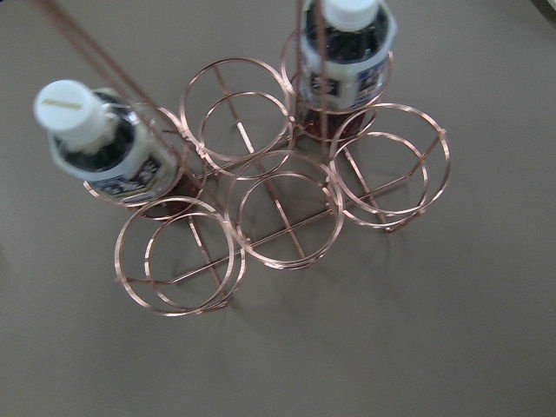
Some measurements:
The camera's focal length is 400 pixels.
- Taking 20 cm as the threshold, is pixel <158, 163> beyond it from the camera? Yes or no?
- yes
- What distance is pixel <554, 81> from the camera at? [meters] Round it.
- 0.41 m from the camera.
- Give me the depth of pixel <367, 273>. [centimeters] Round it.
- Approximately 39 cm.
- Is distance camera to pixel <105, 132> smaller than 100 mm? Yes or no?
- no
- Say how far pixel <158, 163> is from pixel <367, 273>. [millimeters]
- Somewhere around 217 mm.
